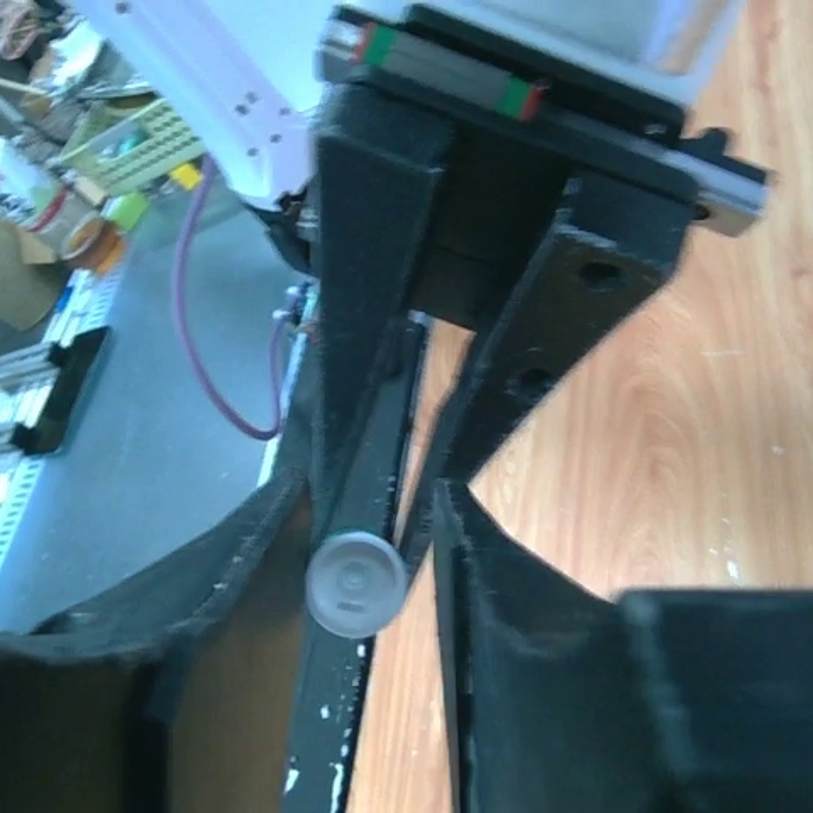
(1) I'd like to know the width of the small white cap at (359, 568). Measure in meters.
Solution: 0.019
